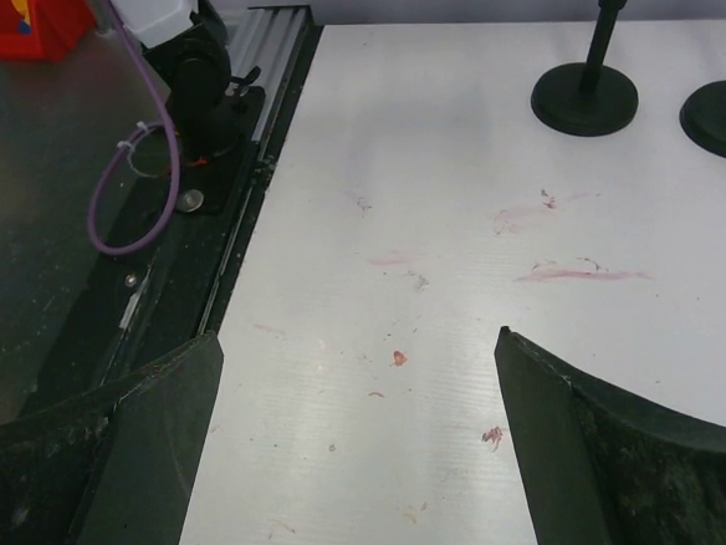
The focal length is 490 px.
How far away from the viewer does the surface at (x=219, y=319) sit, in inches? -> Estimated at 17.1 inches.
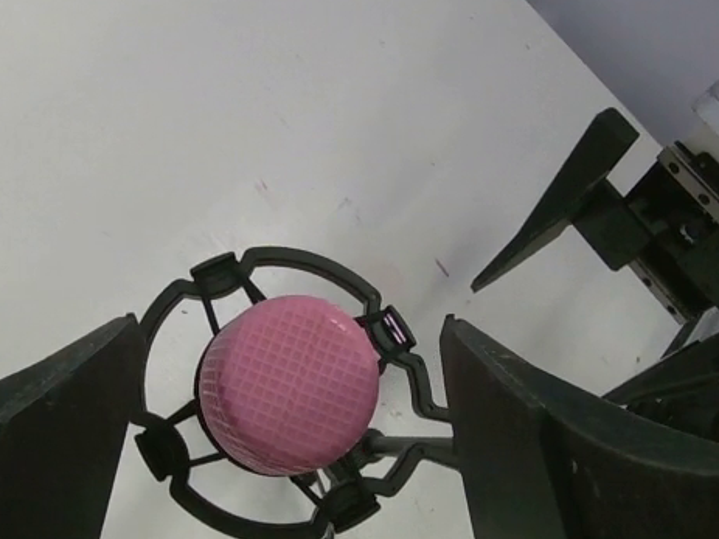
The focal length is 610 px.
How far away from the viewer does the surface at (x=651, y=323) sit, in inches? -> Estimated at 25.3 inches.
